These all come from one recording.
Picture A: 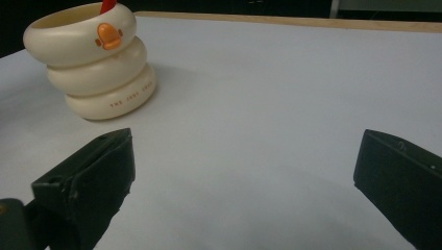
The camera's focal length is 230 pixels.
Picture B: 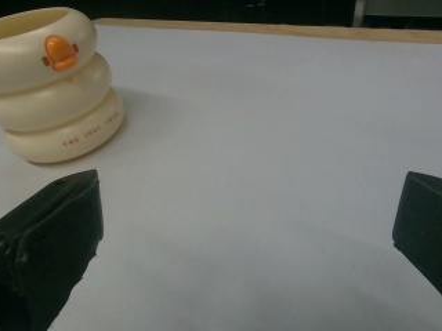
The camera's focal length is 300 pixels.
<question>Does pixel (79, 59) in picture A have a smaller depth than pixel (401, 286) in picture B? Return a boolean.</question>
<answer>False</answer>
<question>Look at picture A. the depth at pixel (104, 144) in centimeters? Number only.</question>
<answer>7.3</answer>
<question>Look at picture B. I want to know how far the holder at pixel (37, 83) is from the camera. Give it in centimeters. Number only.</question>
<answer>20.1</answer>
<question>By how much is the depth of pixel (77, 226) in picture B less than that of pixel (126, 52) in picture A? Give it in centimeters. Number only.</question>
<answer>15.2</answer>
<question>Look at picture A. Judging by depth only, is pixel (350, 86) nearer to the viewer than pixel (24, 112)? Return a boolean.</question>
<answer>True</answer>
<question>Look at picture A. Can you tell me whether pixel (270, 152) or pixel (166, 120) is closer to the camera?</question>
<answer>pixel (270, 152)</answer>
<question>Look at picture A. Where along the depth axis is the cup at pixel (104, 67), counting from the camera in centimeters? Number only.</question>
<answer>21.2</answer>
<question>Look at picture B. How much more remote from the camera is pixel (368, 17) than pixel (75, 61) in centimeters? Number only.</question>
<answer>130.4</answer>
